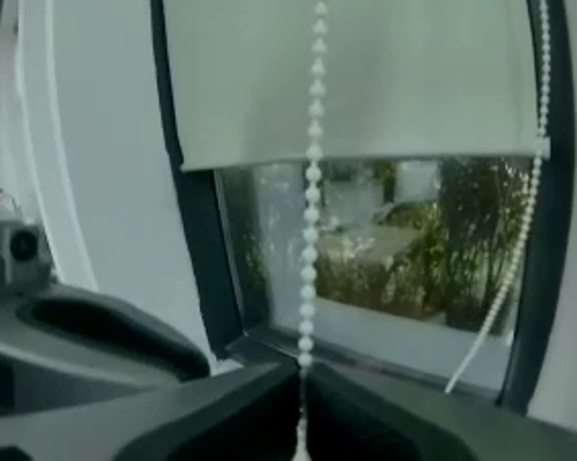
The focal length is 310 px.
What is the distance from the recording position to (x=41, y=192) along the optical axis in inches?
45.36

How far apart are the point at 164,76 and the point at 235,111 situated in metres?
0.268

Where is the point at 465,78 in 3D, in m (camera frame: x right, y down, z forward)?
(0.196, -0.169, 0.285)

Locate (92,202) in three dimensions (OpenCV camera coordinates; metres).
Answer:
(-0.420, -0.055, 0.601)

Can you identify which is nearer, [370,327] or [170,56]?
[170,56]

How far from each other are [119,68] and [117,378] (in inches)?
28.22

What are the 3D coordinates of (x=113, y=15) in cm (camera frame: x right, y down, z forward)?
(-40.3, -47.5, 55.1)

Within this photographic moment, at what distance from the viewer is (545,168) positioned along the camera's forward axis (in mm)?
257

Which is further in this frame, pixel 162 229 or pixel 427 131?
pixel 162 229

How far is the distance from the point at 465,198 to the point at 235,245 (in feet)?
2.097

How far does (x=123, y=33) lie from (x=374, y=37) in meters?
0.582

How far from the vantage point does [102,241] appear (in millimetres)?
628

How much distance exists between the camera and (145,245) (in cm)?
70.6

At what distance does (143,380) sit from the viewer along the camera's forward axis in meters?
0.104

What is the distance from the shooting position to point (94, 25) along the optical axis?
1.733 ft

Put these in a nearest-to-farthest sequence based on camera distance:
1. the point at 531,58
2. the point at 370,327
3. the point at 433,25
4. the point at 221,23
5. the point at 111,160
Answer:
the point at 531,58 → the point at 433,25 → the point at 221,23 → the point at 111,160 → the point at 370,327

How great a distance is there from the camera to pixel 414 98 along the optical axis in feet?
1.091

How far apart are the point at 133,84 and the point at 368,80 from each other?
1.798 feet

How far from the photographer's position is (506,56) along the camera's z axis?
24.8 centimetres

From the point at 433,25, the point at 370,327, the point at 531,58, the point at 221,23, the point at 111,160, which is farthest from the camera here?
the point at 370,327

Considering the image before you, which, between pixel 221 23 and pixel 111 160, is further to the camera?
pixel 111 160

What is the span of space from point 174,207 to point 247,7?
492 mm

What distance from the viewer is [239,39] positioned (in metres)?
0.487
